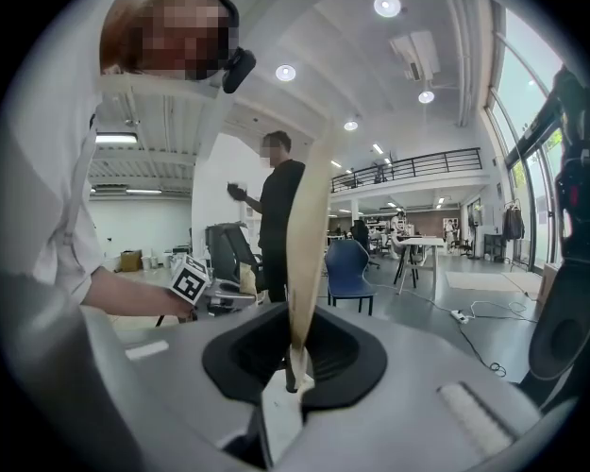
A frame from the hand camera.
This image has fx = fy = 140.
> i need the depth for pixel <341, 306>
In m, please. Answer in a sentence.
From the viewpoint of this photo, pixel <341, 306> is 1.62m away.
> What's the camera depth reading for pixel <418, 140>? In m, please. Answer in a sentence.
The distance between the lens and pixel <418, 140> is 3.63m.
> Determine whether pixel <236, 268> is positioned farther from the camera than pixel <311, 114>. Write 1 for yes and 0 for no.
0
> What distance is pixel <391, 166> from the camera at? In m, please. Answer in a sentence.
The photo places pixel <391, 166> at a depth of 4.83m.
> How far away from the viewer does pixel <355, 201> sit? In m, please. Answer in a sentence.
In this image, the depth of pixel <355, 201> is roughly 5.98m.
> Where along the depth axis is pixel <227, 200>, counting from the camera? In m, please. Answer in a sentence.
Relative to the camera, pixel <227, 200> sits at a depth of 3.19m.
